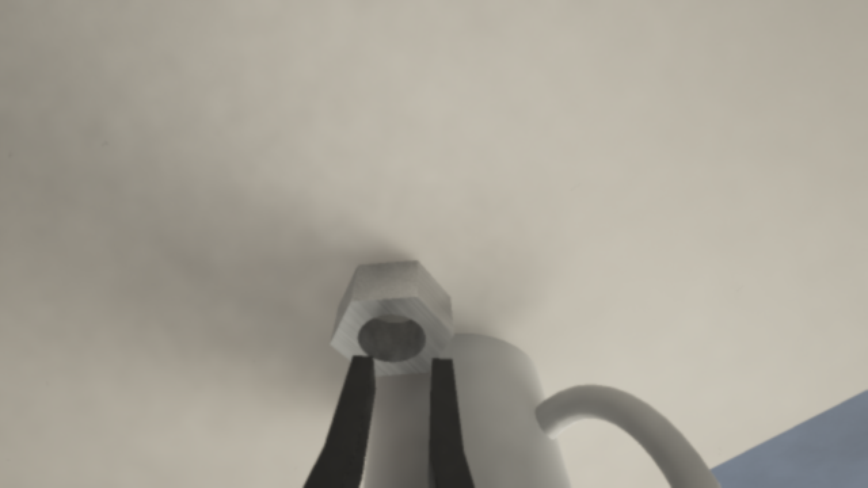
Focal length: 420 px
Prompt: Estimate the left/right move needed to align the gripper with point x=143, y=466. Answer in centimeters. Round it.
Response: 12 left

Prompt: Determine if point x=821, y=140 is positioned left of the end effector. Answer yes or no.
Response: no

Prompt: Can you tell how far the nut is from the camera, in centimeters? Round it. Digits only.
Response: 12

Prompt: Distance from the jaw tips to point x=821, y=140 along the approach axis, in centimeters? Round it. Digits only.
Response: 3

